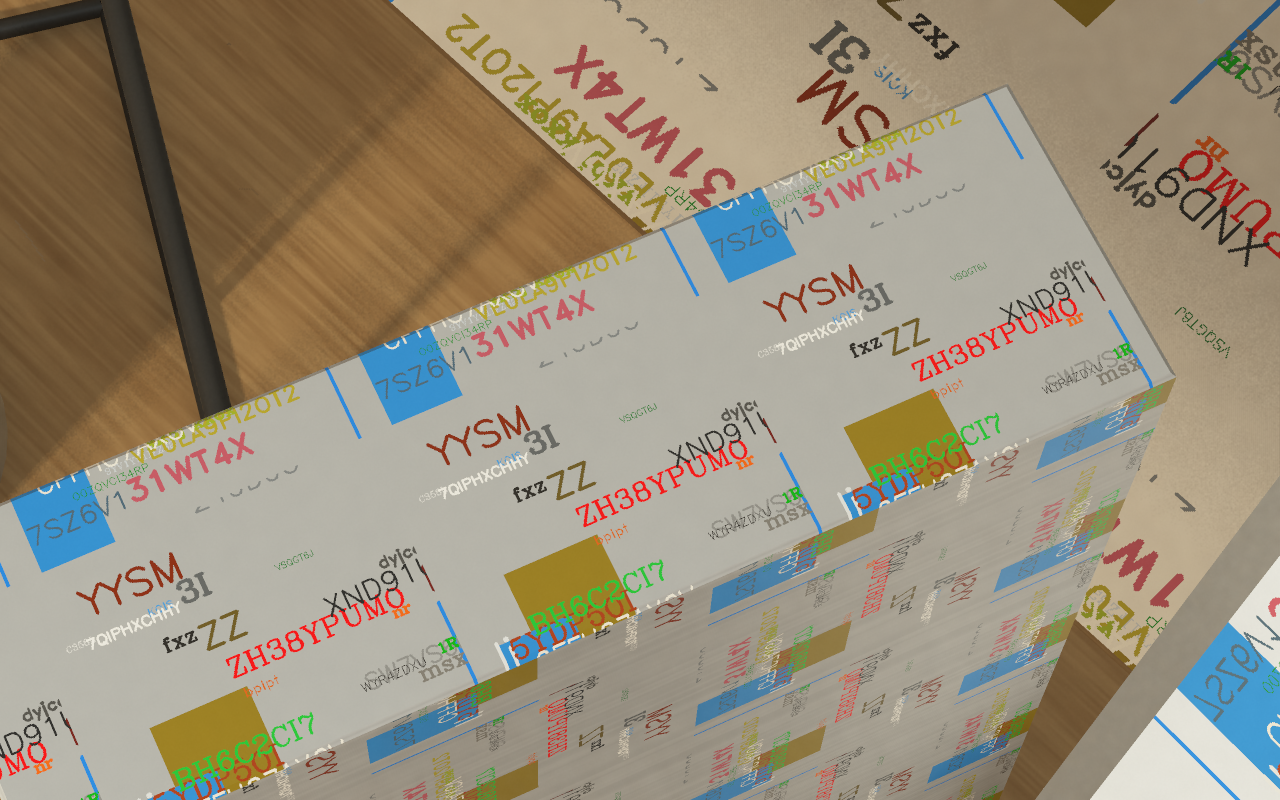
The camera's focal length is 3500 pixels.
The nearer to the camera, of the spot at pixel (478, 373) and the spot at pixel (934, 741), is the spot at pixel (478, 373).
The nearer to the camera, of the spot at pixel (1149, 769) and the spot at pixel (577, 111), is the spot at pixel (1149, 769).
The nearer to the camera, of the spot at pixel (1245, 25) and the spot at pixel (563, 797), is the spot at pixel (563, 797).
The spot at pixel (240, 477) and the spot at pixel (934, 741) sit about 20 cm from each other.
The photo places the spot at pixel (240, 477) at a depth of 53 cm.
